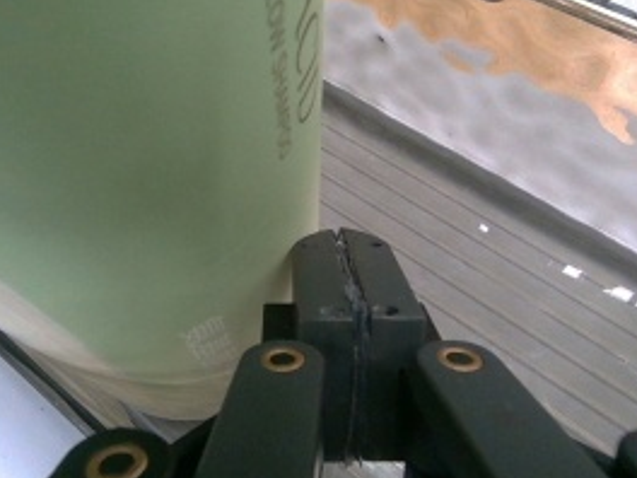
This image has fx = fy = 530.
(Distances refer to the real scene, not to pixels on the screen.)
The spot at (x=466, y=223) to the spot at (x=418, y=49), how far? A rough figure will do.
0.06 m.
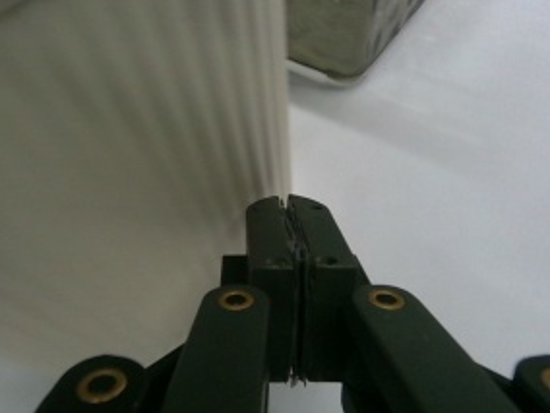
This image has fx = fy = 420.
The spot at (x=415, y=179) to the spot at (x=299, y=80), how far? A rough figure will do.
0.07 m.
